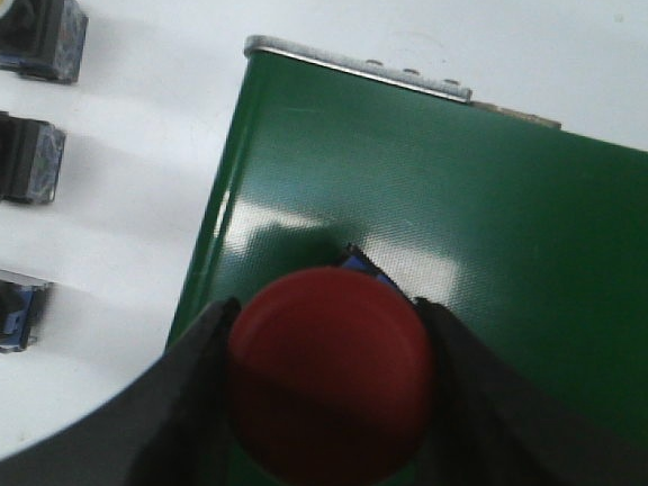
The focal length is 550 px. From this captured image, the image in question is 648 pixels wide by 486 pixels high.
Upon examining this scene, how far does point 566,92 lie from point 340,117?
0.132m

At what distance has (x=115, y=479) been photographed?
0.180 ft

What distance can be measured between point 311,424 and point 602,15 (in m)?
0.253

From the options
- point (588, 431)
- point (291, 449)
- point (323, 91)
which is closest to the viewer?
point (588, 431)

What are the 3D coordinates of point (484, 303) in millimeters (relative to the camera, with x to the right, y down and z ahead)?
(54, 20, 187)

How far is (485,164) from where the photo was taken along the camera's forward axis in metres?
0.188

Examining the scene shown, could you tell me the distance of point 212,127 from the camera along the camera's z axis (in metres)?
0.256

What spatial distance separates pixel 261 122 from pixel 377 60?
0.095 metres

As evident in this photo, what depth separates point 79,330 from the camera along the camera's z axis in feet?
0.834

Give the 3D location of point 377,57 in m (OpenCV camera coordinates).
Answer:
(0.025, -0.087, 0.258)

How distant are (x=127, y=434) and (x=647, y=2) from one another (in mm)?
294

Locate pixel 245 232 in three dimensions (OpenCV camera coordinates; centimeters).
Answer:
(-2.6, -0.4, 18.7)

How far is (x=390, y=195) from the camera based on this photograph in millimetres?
188

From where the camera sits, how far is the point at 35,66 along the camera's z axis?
0.233 metres

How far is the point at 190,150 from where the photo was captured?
0.256m

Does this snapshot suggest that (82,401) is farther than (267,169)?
Yes

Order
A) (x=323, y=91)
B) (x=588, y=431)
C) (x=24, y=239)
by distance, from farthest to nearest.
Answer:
(x=24, y=239), (x=323, y=91), (x=588, y=431)

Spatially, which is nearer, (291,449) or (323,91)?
(291,449)

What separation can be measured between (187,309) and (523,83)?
7.24 inches

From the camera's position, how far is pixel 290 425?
0.308ft

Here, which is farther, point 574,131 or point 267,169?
point 574,131

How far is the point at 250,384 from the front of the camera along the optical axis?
9.6 cm
